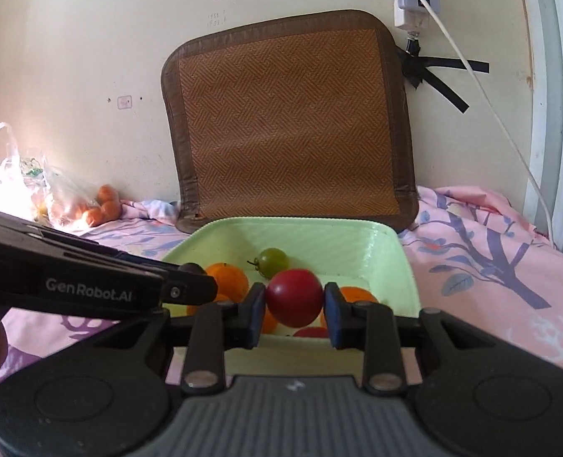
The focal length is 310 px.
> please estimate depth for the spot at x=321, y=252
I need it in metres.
approximately 0.28 metres
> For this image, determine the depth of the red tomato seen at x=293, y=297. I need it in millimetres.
approximately 129 millimetres
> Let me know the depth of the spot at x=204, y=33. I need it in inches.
approximately 17 inches
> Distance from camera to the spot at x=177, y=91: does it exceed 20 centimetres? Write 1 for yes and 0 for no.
1
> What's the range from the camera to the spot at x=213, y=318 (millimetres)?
approximately 88 millimetres
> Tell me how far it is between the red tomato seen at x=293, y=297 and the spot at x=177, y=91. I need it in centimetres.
approximately 44 centimetres
